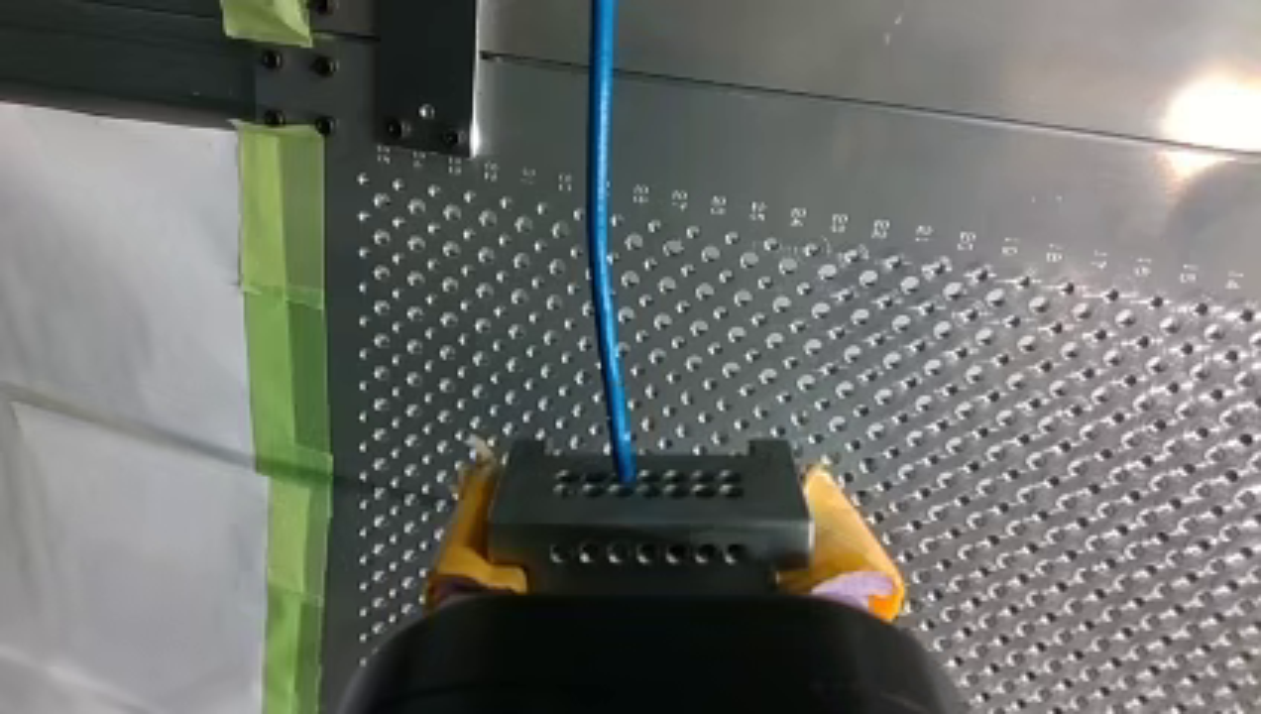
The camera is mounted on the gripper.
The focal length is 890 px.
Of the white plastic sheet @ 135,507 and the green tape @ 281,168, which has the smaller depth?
green tape

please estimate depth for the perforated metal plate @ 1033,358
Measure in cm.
44.2

